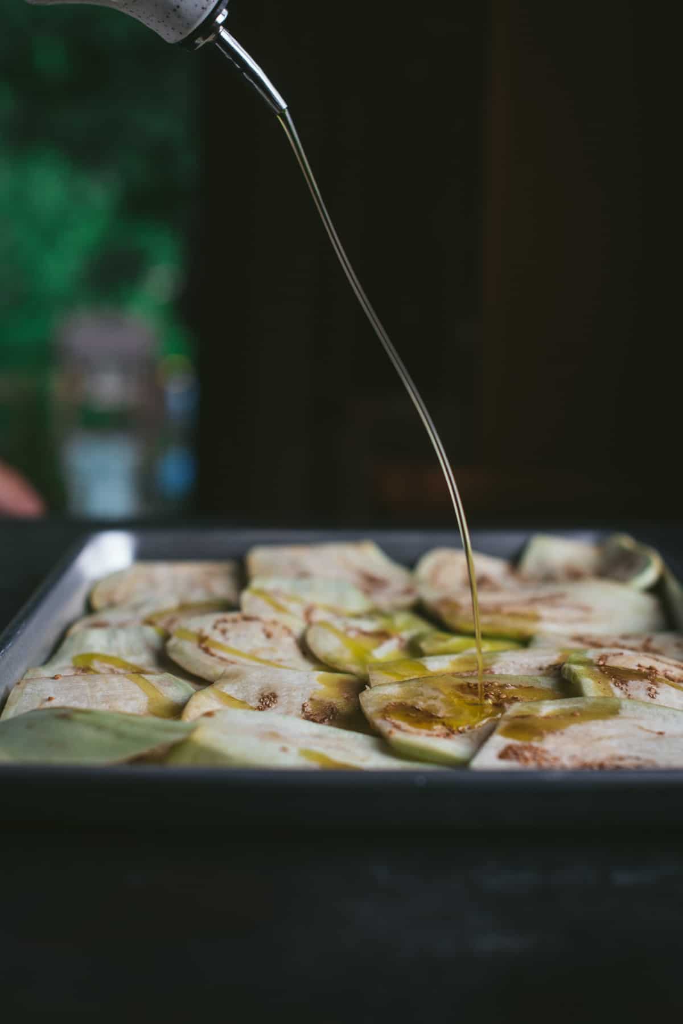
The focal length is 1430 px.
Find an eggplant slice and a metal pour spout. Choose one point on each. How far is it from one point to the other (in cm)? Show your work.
Eggplant slice: at (279, 745), depth ≈ 65.5 cm
Metal pour spout: at (247, 65), depth ≈ 71.4 cm
Gap across the image ≈ 32.9 cm
Depth gap = 71.4 − 65.5 = 5.9 cm
Distance = √(gap across the image² + depth gap²) = √(32.9² + 5.9²) = 33.4 cm
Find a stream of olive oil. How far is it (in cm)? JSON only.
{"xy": [400, 372], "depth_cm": 77.9}
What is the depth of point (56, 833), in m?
0.605
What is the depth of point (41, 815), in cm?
60.0
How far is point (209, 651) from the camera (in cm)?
80.2
